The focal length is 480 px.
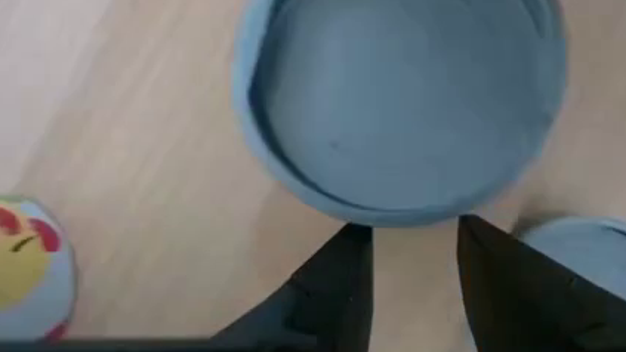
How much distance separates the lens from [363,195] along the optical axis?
98mm

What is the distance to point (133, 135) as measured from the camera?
170 millimetres

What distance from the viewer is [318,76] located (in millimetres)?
101

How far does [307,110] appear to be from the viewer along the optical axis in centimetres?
10.1

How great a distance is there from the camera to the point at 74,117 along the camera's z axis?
0.176m

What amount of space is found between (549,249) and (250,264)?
9.8 centimetres

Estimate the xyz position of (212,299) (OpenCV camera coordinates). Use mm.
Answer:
(-32, 40, 161)

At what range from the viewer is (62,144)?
17.7 cm

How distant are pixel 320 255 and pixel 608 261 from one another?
0.115 metres

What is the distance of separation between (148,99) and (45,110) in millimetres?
39

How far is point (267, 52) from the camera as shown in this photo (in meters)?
0.103

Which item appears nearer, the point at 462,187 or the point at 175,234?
the point at 462,187

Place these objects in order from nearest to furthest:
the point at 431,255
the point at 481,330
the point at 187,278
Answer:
the point at 481,330 → the point at 431,255 → the point at 187,278

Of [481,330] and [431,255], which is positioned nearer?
[481,330]

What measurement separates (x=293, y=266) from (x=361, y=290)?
0.259ft

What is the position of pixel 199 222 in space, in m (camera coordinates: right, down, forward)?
(-0.036, 0.015, 0.163)

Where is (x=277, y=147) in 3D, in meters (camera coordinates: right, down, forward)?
(-0.007, -0.006, 0.102)

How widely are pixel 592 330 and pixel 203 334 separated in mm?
130

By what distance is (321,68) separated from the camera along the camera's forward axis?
101 millimetres

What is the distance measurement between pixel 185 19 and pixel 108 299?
0.097 meters

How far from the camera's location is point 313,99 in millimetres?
101

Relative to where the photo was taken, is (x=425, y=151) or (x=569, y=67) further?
(x=569, y=67)

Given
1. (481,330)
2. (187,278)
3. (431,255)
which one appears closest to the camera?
(481,330)
